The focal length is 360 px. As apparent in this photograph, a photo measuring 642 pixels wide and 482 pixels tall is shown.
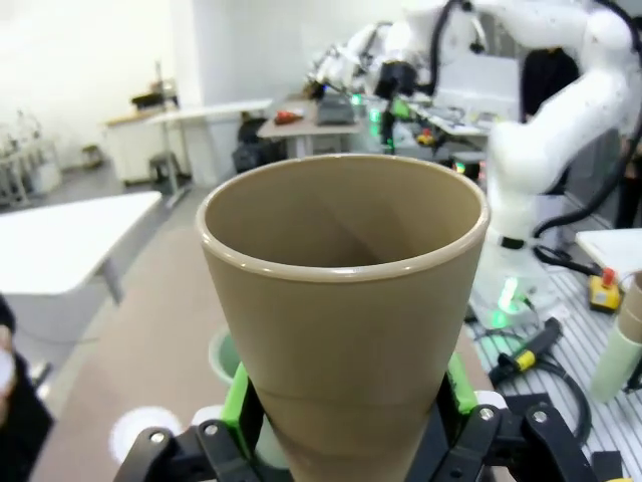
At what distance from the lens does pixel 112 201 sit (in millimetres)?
1110

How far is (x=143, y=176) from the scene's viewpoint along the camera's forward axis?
358.1 cm

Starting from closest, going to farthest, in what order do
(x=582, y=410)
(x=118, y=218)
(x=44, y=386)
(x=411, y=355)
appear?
(x=411, y=355) < (x=582, y=410) < (x=118, y=218) < (x=44, y=386)

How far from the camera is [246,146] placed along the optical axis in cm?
288.7

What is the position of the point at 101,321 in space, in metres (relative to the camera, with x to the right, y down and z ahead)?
(-1.235, 0.424, 1.792)

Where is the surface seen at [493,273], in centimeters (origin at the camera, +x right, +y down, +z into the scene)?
(37.8, 5.8, 73.9)

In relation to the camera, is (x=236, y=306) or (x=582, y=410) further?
(x=582, y=410)

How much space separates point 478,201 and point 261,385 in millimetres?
77

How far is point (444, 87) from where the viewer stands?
2024 millimetres

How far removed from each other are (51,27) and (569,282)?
587.8 centimetres

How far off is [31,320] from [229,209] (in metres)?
2.47

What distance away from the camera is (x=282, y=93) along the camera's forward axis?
4.53m

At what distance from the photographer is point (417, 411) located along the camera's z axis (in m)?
0.10

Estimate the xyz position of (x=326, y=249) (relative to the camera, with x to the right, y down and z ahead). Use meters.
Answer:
(0.002, 0.001, 0.138)

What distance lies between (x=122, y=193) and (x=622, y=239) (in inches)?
156.28

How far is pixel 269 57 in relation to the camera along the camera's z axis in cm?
427.7

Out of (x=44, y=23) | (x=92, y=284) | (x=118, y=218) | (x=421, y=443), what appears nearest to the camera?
(x=421, y=443)

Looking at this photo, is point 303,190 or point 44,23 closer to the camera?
point 303,190

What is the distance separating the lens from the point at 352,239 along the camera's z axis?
0.14m

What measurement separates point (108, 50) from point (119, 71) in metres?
0.35

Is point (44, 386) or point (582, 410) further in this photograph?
point (44, 386)

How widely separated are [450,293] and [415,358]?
18 millimetres

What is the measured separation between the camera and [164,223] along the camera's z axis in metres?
2.88
